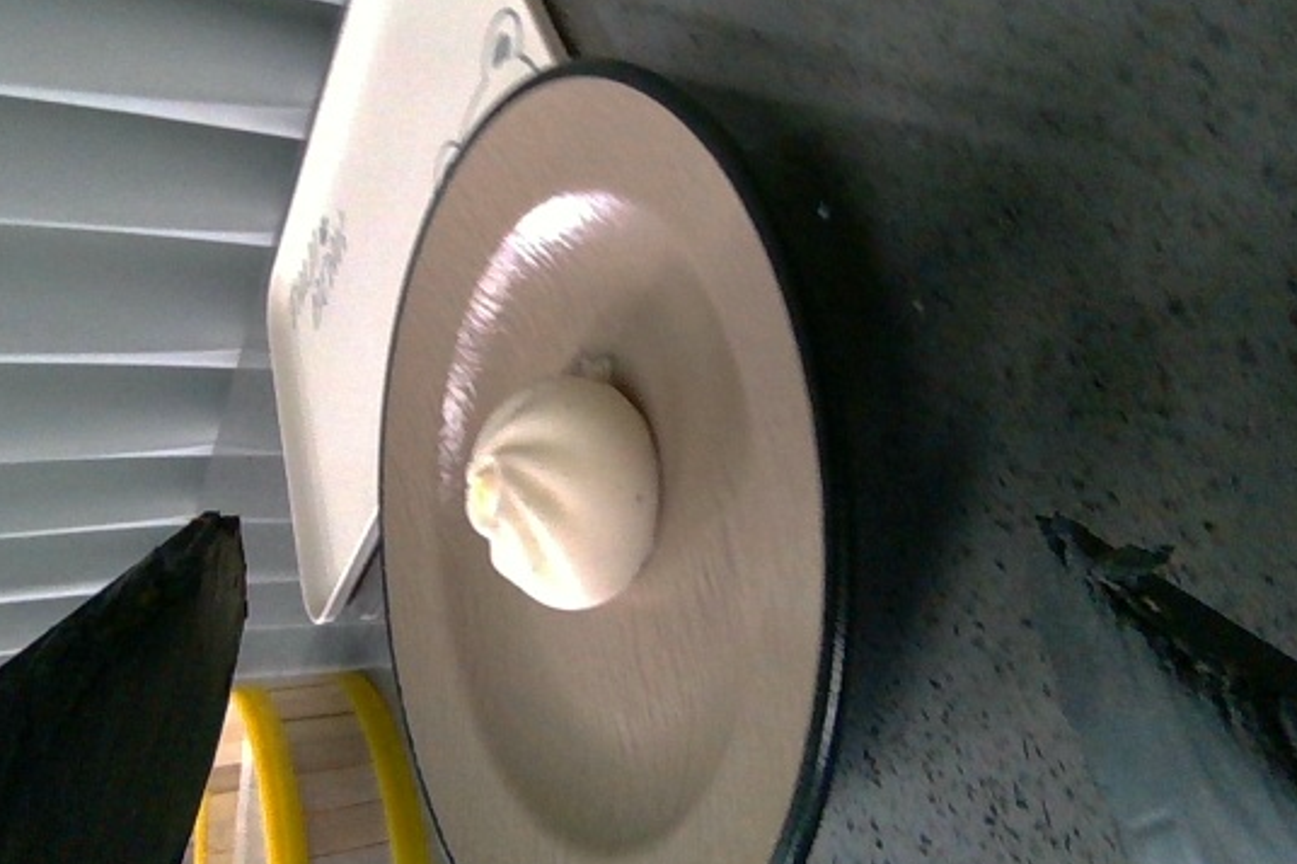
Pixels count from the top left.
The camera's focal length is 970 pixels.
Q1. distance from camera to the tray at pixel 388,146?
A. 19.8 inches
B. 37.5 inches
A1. A

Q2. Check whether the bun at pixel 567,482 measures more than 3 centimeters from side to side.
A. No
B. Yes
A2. B

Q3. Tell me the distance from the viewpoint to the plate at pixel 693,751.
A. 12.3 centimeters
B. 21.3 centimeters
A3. B

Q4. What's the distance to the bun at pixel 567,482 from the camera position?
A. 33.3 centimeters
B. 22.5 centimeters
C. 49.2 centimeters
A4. B

